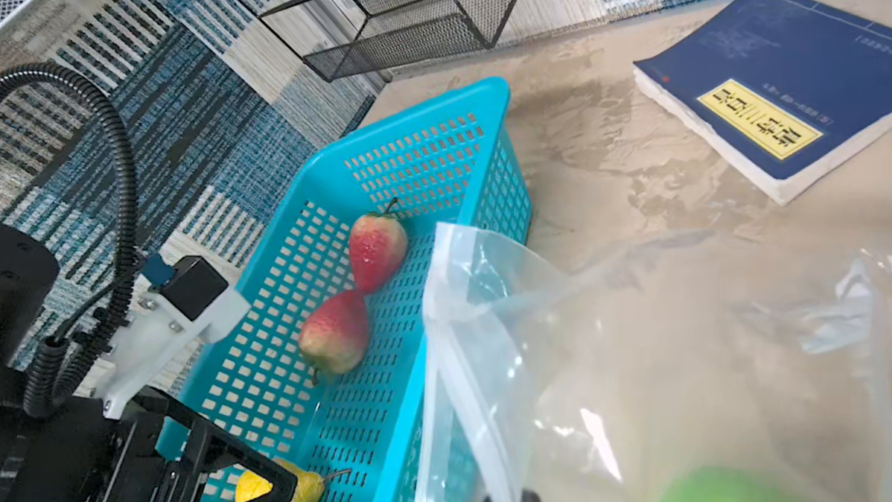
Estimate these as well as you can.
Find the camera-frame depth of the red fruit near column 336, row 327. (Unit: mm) 443mm or so.
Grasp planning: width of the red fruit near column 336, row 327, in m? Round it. I'd estimate 0.07m.
